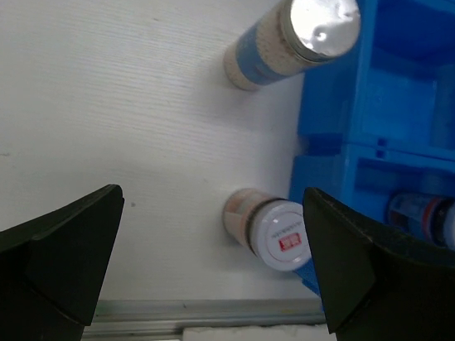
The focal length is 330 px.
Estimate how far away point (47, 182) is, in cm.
31.1
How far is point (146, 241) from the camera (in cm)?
34.1
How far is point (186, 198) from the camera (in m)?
0.352
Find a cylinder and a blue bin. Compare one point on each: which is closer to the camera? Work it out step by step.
Cylinder: at (310, 29), depth ~ 22.3 cm
Blue bin: at (400, 93), depth ~ 43.3 cm
Comparison: 22.3 < 43.3
Closer to the camera: cylinder
